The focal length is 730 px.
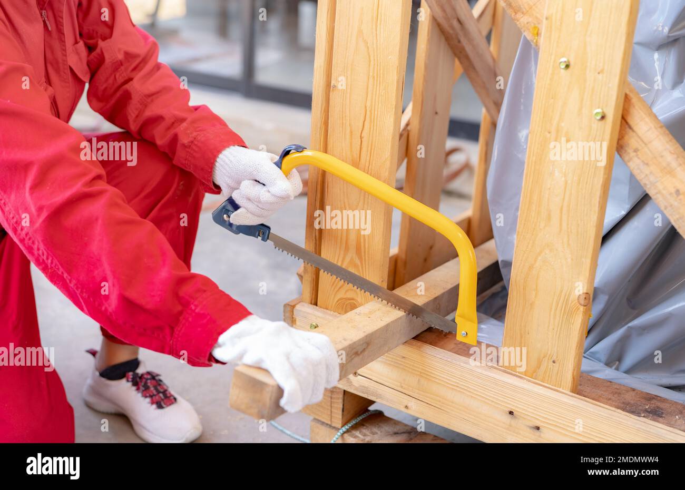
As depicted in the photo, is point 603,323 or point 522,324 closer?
point 522,324

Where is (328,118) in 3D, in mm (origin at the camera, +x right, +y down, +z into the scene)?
(-28, -250, 1438)

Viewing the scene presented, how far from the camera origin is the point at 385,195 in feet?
4.26

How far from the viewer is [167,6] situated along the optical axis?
5648 mm

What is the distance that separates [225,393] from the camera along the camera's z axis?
75.7 inches

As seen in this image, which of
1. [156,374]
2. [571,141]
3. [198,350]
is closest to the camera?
[198,350]

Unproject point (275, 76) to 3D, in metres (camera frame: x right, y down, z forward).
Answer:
(-0.46, -1.16, 5.00)

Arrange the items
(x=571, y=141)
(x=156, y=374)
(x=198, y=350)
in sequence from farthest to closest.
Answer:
(x=156, y=374)
(x=571, y=141)
(x=198, y=350)

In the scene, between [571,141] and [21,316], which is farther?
[21,316]

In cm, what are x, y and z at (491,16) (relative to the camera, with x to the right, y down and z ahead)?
(38, -58, 183)

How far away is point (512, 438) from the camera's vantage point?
51.8 inches

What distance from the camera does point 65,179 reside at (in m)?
1.06

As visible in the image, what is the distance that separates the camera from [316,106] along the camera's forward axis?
1.43m

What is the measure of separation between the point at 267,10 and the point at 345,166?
430 centimetres

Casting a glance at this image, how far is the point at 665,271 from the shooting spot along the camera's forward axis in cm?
152

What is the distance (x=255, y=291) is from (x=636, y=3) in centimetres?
164

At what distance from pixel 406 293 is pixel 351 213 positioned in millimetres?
227

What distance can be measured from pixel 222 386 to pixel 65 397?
0.53 m

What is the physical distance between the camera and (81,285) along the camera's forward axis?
3.43 feet

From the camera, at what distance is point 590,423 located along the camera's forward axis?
124 cm

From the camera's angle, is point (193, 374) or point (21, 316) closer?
point (21, 316)

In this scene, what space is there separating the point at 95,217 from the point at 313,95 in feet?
1.81

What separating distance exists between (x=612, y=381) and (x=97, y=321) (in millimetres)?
944
